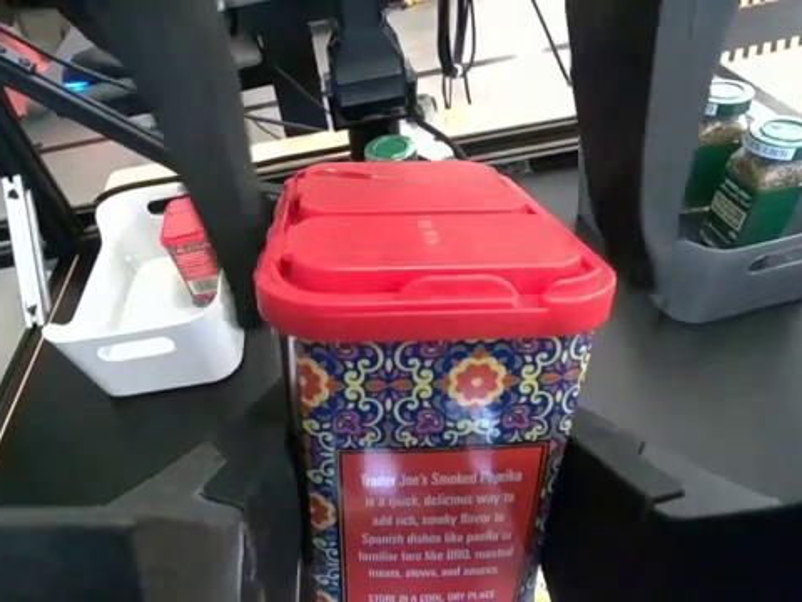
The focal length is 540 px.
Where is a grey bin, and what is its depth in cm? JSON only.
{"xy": [715, 283], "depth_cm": 39.2}
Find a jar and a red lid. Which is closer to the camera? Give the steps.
Jar: at (769, 168), depth ≈ 38.9 cm
Red lid: at (420, 253), depth ≈ 7.2 cm
Comparison: 7.2 < 38.9
Closer to the camera: red lid
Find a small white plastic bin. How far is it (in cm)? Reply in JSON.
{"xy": [152, 343], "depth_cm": 40.1}
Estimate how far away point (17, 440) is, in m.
0.44
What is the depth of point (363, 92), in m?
0.51
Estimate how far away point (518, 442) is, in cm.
7.6
